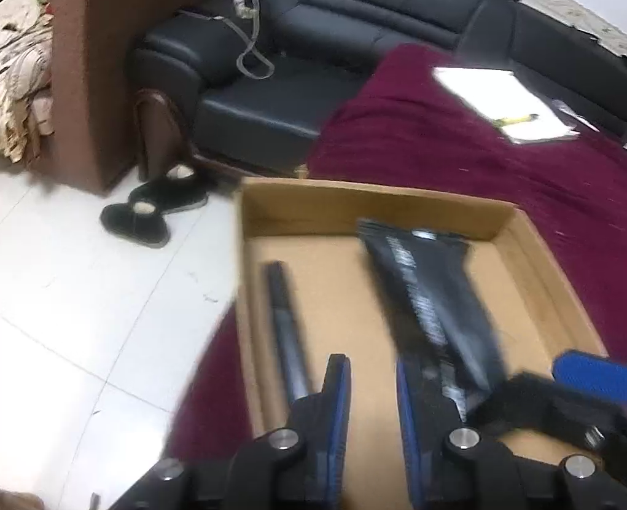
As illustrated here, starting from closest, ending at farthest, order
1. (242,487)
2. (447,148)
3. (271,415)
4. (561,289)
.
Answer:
(242,487), (271,415), (561,289), (447,148)

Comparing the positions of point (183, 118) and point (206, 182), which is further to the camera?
point (206, 182)

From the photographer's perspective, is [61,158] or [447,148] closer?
[447,148]

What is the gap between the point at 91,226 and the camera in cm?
115.6

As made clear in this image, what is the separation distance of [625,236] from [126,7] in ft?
4.14

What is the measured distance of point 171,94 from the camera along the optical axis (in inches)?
40.89

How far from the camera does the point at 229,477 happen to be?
0.215ft

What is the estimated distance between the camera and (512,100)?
47.8cm

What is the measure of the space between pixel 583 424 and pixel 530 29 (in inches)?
60.08

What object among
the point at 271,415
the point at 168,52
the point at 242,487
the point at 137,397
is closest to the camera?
the point at 242,487

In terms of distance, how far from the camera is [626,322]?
25.3 centimetres

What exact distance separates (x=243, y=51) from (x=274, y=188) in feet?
3.73

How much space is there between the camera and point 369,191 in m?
0.22

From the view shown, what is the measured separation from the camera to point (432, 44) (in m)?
1.19

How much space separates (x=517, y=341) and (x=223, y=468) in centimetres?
21.4

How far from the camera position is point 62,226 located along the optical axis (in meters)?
1.14

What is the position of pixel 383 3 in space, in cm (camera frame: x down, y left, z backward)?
(-91.6, -21.5, -113.4)

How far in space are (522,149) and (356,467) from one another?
415mm

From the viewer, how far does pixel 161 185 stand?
1218 millimetres

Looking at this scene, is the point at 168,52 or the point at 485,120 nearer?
the point at 485,120

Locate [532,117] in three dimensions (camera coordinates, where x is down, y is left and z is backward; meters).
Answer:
(-0.209, -0.315, -0.463)

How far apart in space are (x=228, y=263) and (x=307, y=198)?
97.9cm

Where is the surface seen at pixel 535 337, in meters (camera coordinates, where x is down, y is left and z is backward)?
(0.057, -0.152, -0.225)
